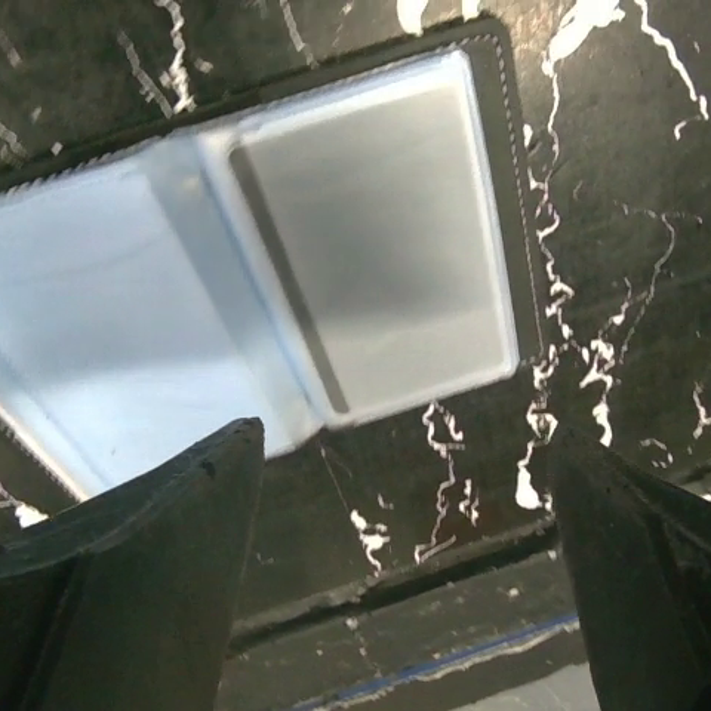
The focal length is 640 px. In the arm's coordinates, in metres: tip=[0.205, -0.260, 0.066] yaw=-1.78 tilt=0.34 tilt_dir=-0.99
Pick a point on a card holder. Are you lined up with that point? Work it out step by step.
Card holder: pixel (259, 262)
Going straight down, the gripper lands at: (369, 342)
Offset right in the picture ≈ -0.027 m
Offset up in the picture ≈ 0.028 m
Picture right, in the arm's axes = (cos(yaw), sin(yaw)) = (cos(-1.78), sin(-1.78)) = (-0.208, -0.978)
Picture up, in the arm's axes = (-sin(yaw), cos(yaw)) = (0.978, -0.208)
Move = offset right * picture right + offset up * picture up = -0.027 * (-0.208, -0.978) + 0.028 * (0.978, -0.208) = (0.033, 0.021) m
Goal = tip + move = (0.205, -0.260) + (0.033, 0.021) = (0.238, -0.239) m
Distance to move = sqrt(0.033^2 + 0.021^2) = 0.039 m
Lined up (within 0.02 m)? 0.039 >= 0.02, so no
